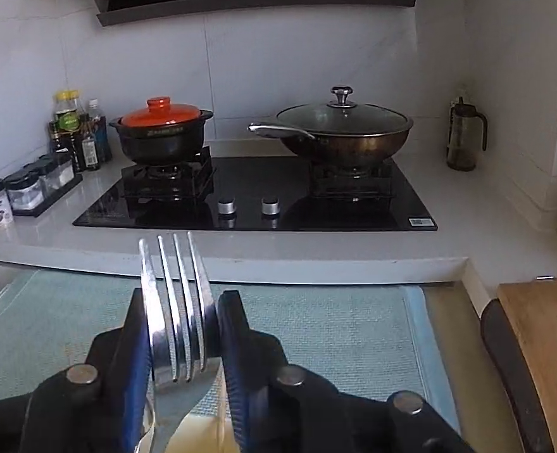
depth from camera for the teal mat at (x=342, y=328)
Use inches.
Looks like 23 inches.
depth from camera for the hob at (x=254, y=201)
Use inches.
Looks like 33 inches.
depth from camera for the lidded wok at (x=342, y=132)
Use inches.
Looks like 29 inches.
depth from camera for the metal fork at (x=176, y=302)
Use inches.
Looks like 5 inches.
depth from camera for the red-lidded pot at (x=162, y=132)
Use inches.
Looks like 31 inches.
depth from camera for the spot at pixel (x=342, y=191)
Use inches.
Looks like 33 inches.
